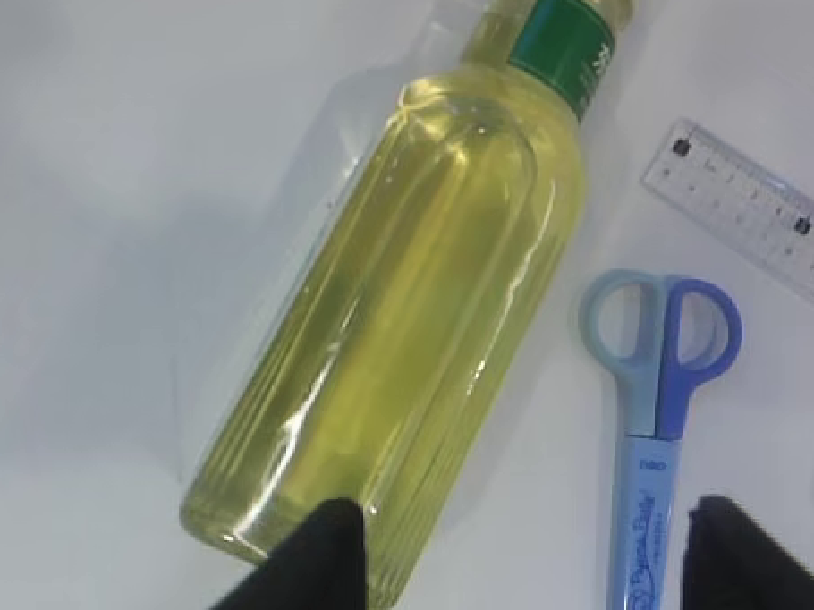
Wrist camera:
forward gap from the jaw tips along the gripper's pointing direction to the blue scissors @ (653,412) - 15.6 cm
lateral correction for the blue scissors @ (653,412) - right
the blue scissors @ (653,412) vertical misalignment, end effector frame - 5.5 cm down
